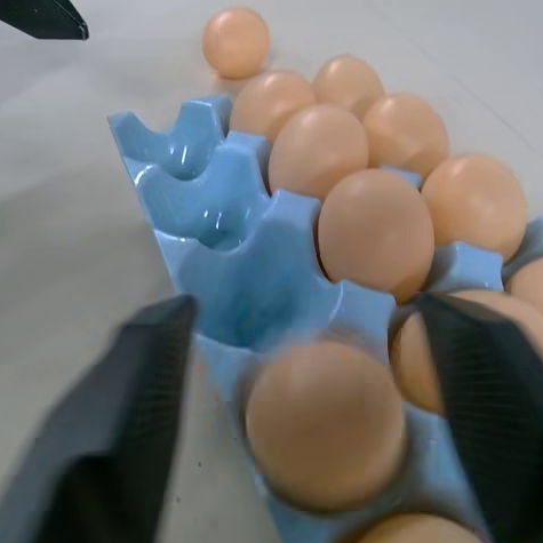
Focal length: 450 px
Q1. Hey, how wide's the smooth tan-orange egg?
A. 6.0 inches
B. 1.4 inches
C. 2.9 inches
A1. B.

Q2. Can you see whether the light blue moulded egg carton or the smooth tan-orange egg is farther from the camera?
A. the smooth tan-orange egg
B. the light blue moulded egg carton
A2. B.

